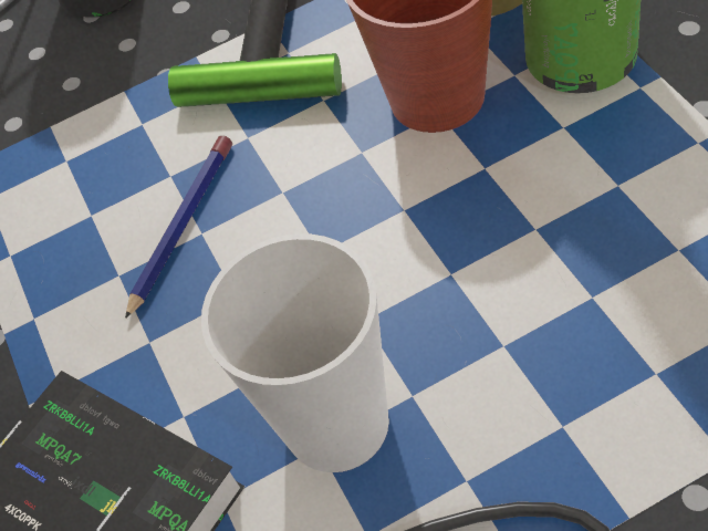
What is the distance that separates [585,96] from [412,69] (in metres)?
0.120

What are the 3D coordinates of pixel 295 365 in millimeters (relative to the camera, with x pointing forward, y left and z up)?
(530, 30, -51)

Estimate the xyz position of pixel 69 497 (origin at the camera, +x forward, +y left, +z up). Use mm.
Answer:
(512, 140, -114)

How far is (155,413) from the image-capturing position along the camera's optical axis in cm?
56.0

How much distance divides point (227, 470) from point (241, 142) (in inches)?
9.49

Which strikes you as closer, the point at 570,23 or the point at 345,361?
the point at 345,361

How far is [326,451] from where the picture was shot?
0.495 metres

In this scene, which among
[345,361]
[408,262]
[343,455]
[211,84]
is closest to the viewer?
[345,361]

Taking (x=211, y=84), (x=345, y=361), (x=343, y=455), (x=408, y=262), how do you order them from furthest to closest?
(x=211, y=84) → (x=408, y=262) → (x=343, y=455) → (x=345, y=361)

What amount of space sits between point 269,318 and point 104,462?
4.48 inches

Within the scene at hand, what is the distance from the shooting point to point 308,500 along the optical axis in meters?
0.515

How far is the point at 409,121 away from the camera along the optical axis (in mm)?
639

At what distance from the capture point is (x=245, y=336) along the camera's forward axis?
1.599 ft

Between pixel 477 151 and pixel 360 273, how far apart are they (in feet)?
0.652

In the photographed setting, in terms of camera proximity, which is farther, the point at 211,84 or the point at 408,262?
the point at 211,84

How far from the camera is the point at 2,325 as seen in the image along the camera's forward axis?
614mm

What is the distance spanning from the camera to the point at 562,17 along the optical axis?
23.09 inches

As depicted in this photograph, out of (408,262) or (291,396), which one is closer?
(291,396)

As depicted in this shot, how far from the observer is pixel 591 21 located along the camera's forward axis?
58.5 cm

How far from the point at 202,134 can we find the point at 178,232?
0.086 m

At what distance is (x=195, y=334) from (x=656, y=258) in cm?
25.8

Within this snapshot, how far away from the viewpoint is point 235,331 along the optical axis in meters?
0.478

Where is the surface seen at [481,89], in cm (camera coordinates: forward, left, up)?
(63.2, -7.8, 10.7)
